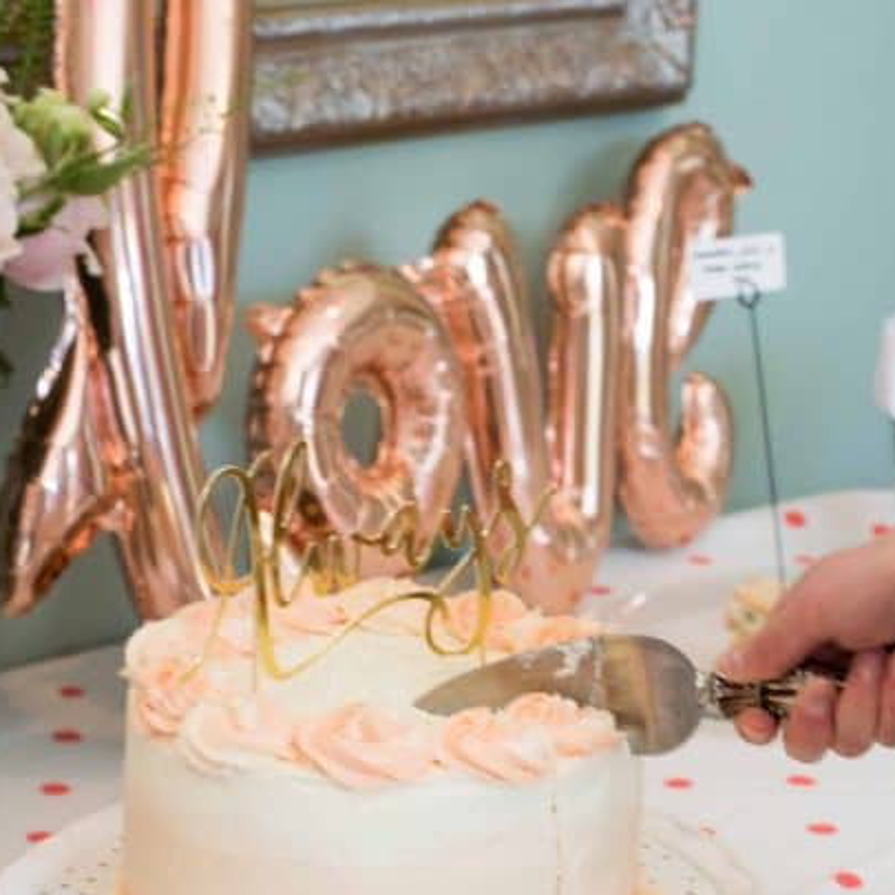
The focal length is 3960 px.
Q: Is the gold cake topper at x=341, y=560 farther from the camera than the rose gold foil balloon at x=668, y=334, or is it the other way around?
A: rose gold foil balloon
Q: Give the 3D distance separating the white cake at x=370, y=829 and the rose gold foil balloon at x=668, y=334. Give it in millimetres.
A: 829
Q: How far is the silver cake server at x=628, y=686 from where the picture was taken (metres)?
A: 1.53
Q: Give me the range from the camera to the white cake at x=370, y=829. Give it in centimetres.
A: 145
